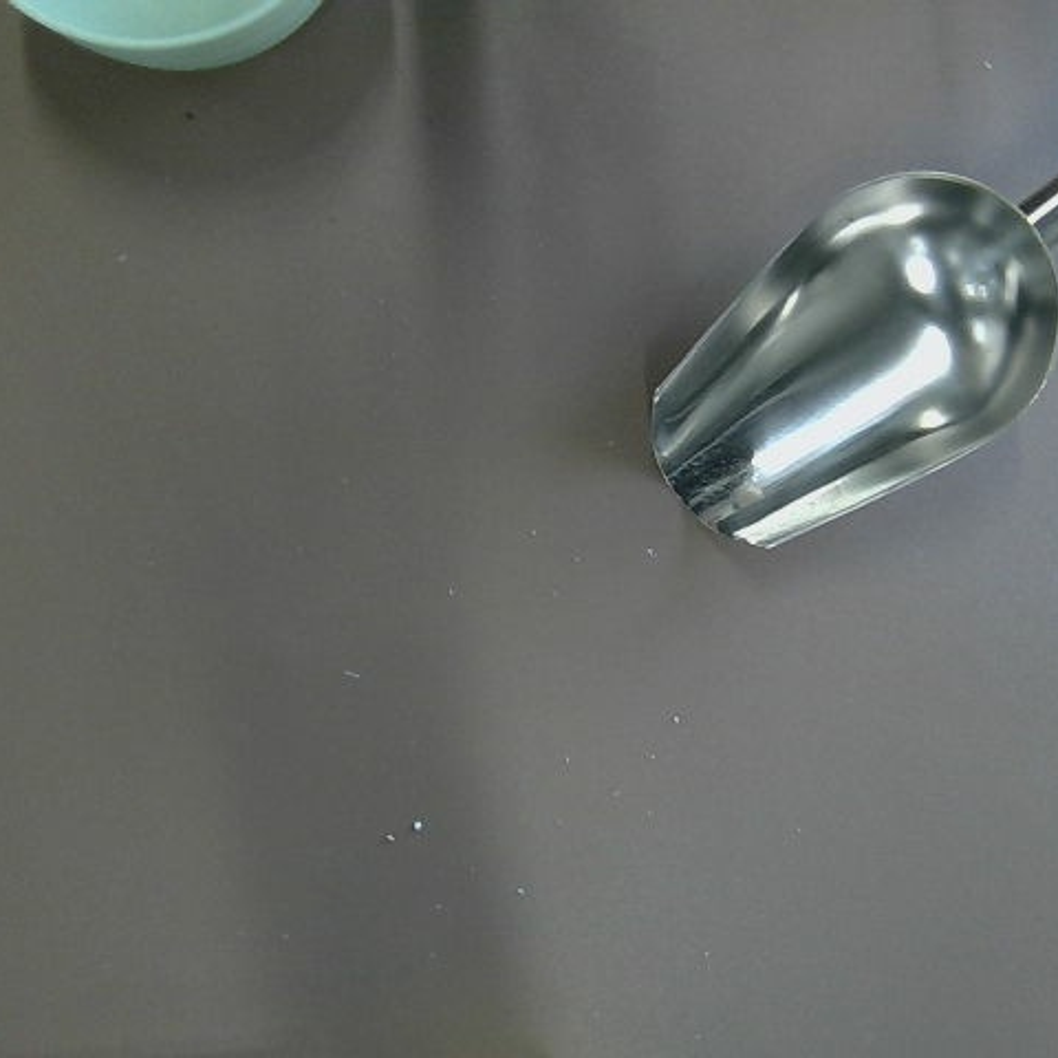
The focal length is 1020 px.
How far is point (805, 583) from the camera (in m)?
0.38
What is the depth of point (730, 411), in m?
0.37
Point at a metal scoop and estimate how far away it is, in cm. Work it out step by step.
Location: (895, 336)
Opposite edges: (885, 180), (1052, 361)
Size in the image = √((1052 - 885)² + (361 - 180)²) = 246 px
Real size ≈ 8.7 cm
Distance = focal length × real size / size in the image = 1020 × 8.7 / 246 = 36.1 cm
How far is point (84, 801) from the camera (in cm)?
37.2
